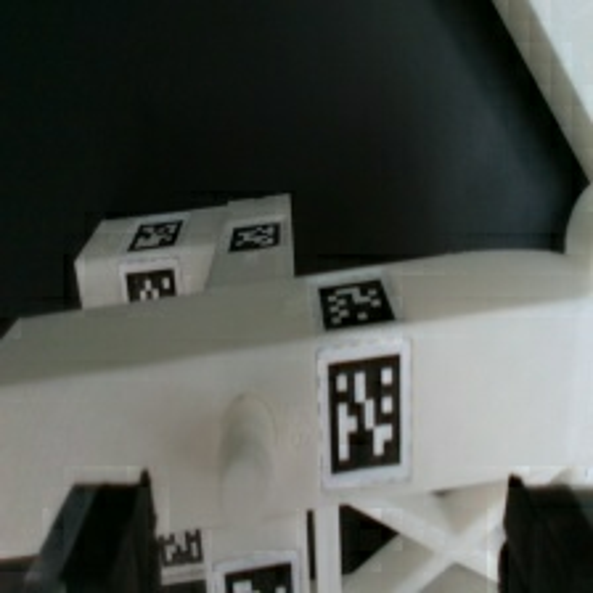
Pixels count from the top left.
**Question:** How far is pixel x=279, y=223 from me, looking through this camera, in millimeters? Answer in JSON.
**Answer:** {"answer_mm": 179}

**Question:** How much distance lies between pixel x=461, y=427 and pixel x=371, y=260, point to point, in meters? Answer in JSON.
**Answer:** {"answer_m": 0.100}

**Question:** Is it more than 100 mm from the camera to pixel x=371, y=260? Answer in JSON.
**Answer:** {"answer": true}

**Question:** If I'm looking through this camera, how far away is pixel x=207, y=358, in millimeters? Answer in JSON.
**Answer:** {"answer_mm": 110}

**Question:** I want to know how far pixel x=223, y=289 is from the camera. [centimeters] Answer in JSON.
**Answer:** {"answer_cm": 13.7}

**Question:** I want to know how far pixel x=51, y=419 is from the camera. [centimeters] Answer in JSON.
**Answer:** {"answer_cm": 11.1}

